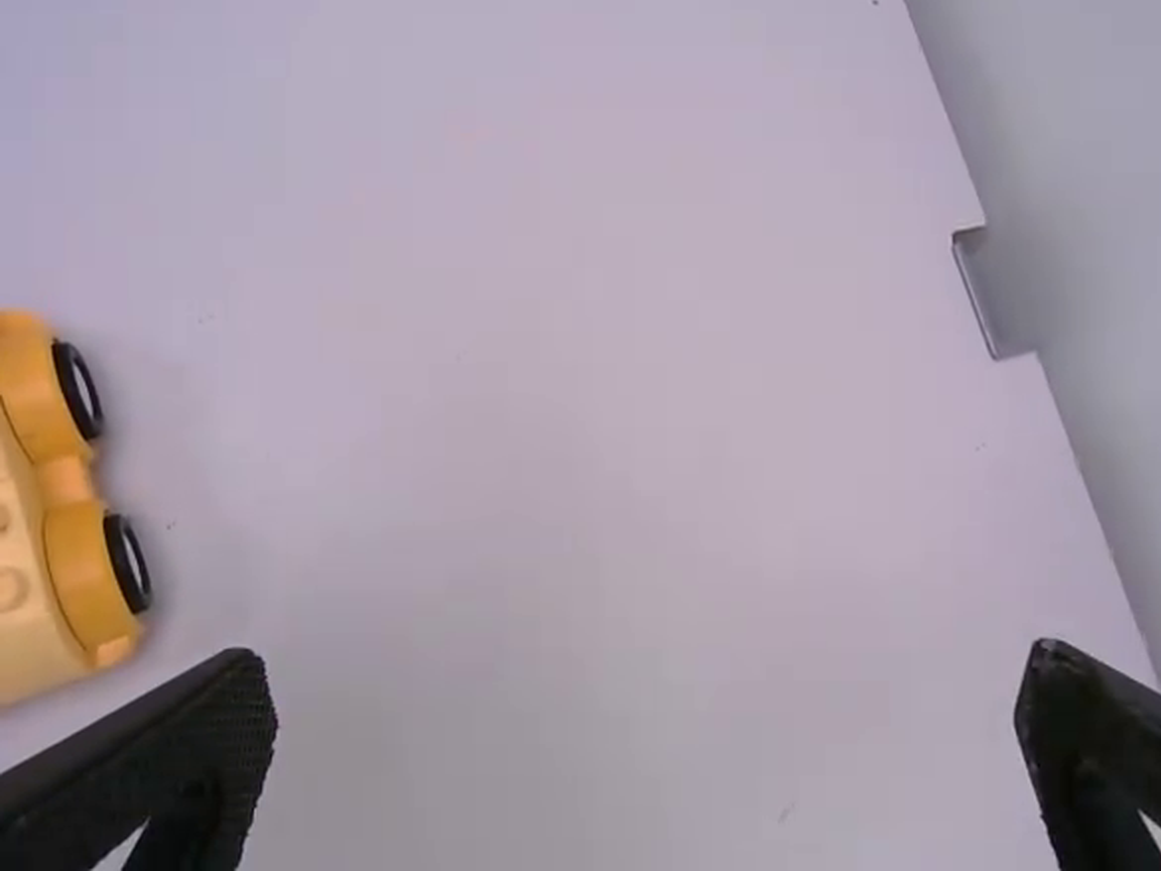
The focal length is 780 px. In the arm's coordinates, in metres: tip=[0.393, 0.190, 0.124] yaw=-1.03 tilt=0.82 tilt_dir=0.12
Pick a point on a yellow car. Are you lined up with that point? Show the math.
Yellow car: at (72, 564)
Going straight down, the gripper lands at: (433, 652)
Error right in the picture ~ -0.091 m
Error up in the picture ~ 0.022 m
Picture right, in the arm's axes = (cos(yaw), sin(yaw)) = (cos(-1.03), sin(-1.03)) = (0.515, -0.857)
Picture up, in the arm's axes = (-sin(yaw), cos(yaw)) = (0.857, 0.515)
Move = error right * picture right + error up * picture up = -0.091 * (0.515, -0.857) + 0.022 * (0.857, 0.515) = (-0.028, 0.089) m
Target = tip + move = (0.393, 0.190) + (-0.028, 0.089) = (0.365, 0.279) m
Distance to move = sqrt((-0.028)**2 + 0.089**2) = 0.093 m
Lined up (within 0.02 m)? 0.093 >= 0.02, so no
